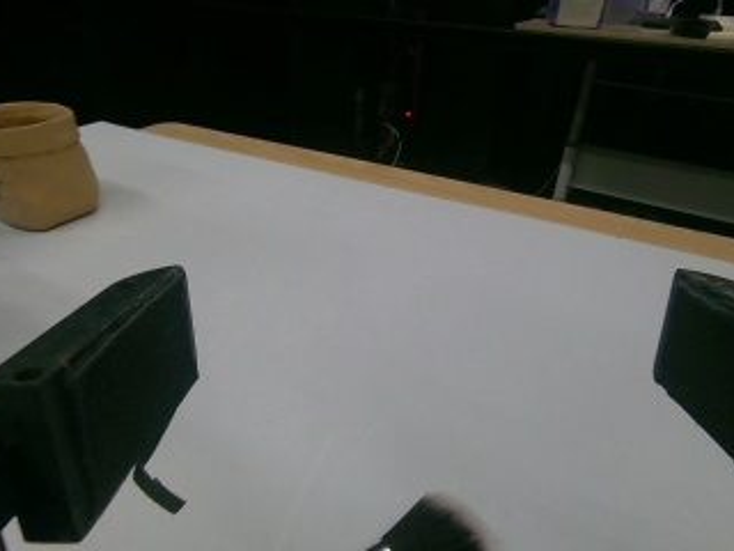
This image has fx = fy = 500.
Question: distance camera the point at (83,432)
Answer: ~6.4 centimetres

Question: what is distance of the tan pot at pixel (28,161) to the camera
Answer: ~35.5 centimetres

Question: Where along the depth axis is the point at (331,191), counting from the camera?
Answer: ~44.8 centimetres

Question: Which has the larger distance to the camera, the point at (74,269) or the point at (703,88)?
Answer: the point at (703,88)

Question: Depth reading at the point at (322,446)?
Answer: ~21.4 centimetres

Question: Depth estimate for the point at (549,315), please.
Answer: ~29.1 centimetres

